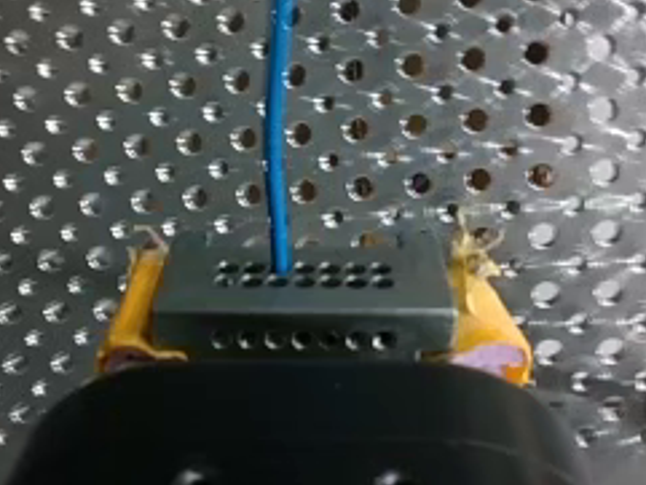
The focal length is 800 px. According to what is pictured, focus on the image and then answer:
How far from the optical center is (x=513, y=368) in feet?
0.379

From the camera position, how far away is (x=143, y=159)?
0.288 metres

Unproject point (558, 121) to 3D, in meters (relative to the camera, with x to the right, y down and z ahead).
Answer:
(0.077, -0.039, 0.265)

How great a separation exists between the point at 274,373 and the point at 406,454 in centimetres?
1.7

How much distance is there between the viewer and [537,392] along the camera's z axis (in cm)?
28.0

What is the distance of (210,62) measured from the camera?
10.99 inches

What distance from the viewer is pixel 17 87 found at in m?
0.290

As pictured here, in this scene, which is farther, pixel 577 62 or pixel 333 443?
pixel 577 62

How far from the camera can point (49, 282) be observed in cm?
30.2

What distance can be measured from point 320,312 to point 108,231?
203 millimetres

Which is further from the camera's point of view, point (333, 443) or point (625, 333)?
point (625, 333)

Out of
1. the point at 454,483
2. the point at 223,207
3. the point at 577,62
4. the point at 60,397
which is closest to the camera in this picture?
the point at 454,483

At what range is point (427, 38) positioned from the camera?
266 millimetres

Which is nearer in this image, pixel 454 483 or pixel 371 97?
pixel 454 483

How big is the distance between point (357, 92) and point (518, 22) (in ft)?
0.185

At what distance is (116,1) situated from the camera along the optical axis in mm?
280

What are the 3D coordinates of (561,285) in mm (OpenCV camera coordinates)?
(80, 14, 273)

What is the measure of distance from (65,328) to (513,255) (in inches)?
6.59

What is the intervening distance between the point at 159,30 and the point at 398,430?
9.09 inches

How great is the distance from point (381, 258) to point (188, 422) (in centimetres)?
4.8

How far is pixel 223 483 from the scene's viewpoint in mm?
72

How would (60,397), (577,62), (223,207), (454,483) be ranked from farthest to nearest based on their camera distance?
(60,397), (223,207), (577,62), (454,483)

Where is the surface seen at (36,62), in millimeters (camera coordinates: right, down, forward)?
(-104, -65, 288)
